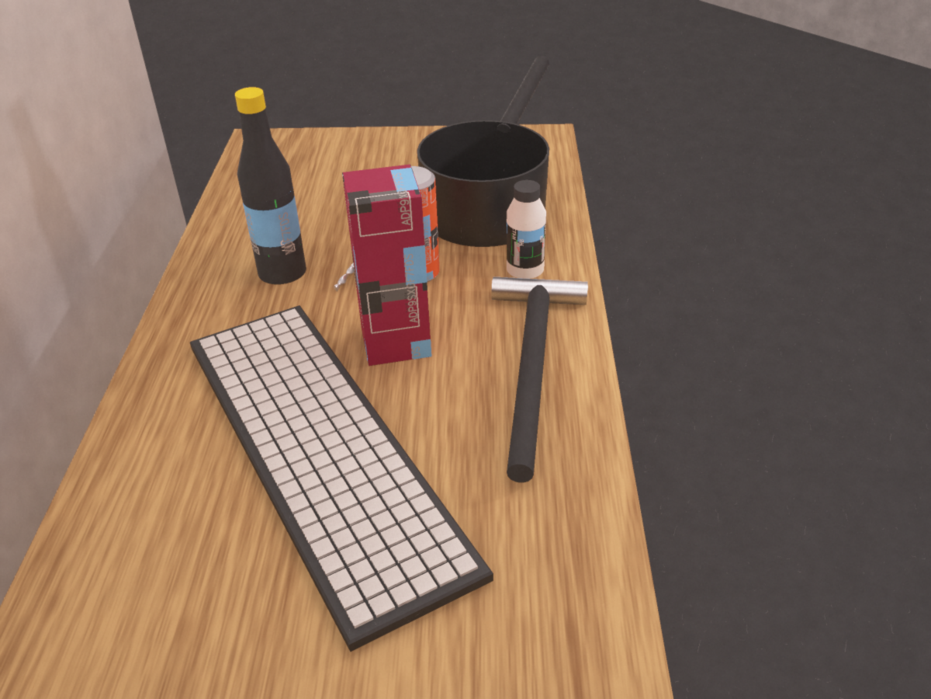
| the spot at pixel (770, 523) distance from viewpoint | 1.7m |
| closest between the pot at (485, 159) and the spot at pixel (282, 1) | The pot at (485, 159) |
| farther from camera (the bottle at (268, 195) vs the spot at pixel (235, 231)) | The spot at pixel (235, 231) |
